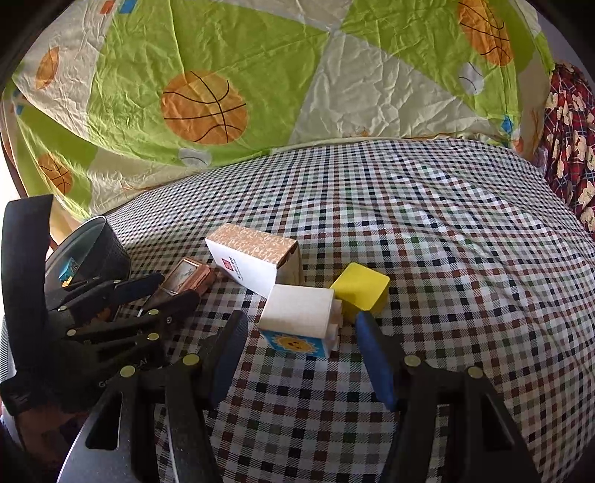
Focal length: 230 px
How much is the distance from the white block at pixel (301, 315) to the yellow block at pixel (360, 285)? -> approx. 4.1 centimetres
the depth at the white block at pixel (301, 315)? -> approx. 11.9 centimetres
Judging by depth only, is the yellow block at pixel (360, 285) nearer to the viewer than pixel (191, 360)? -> no
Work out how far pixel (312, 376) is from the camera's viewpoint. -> approx. 12.2 centimetres
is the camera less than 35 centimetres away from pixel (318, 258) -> yes
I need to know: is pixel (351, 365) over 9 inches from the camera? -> no
